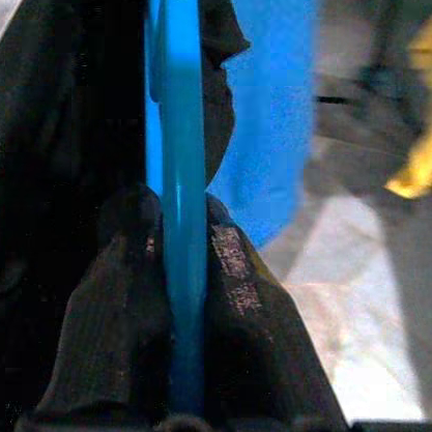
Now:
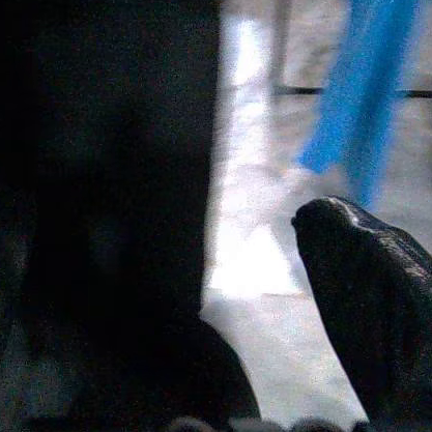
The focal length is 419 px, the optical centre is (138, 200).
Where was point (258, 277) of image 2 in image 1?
hidden
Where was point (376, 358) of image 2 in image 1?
on the gripper
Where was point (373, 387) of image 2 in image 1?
on the gripper
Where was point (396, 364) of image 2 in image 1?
on the gripper
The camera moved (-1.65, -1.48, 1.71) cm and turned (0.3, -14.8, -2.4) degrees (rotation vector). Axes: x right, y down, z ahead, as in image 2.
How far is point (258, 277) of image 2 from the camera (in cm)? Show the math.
Match in image 1: hidden, so can't triangulate
Estimated depth ≈ 78.7 cm
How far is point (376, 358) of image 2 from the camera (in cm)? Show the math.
Match in image 1: it moves with the camera, so can't triangulate
Estimated depth ≈ 6.7 cm
